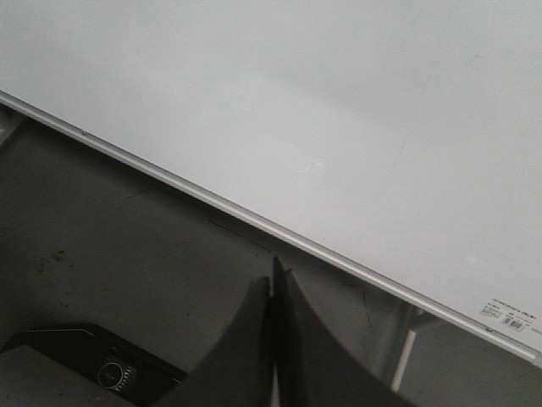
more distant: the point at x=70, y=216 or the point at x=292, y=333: The point at x=70, y=216.
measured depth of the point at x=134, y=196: 1155 mm.
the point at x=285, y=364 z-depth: 84 mm.
